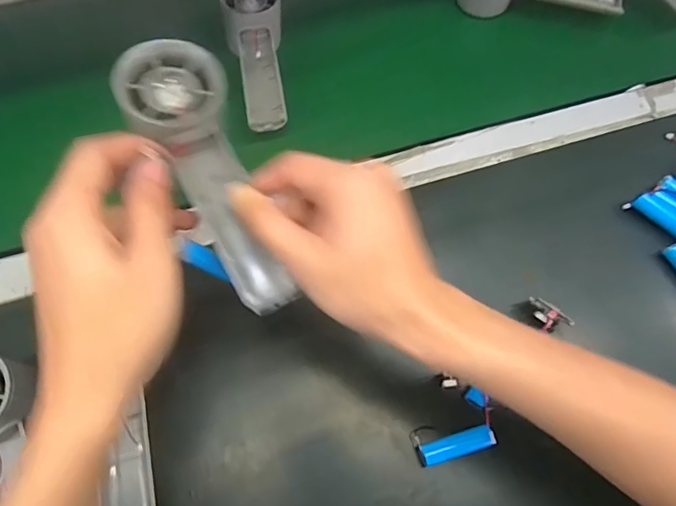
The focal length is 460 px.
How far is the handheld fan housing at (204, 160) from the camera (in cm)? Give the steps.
Edges: (146, 41), (279, 308)
Actual span ≈ 16.9 cm
Span in pixels = √((279 - 146)² + (308 - 41)²) = 298 px
Distance = focal length × actual span / span in pixels = 460 × 16.9 / 298 = 26.1 cm
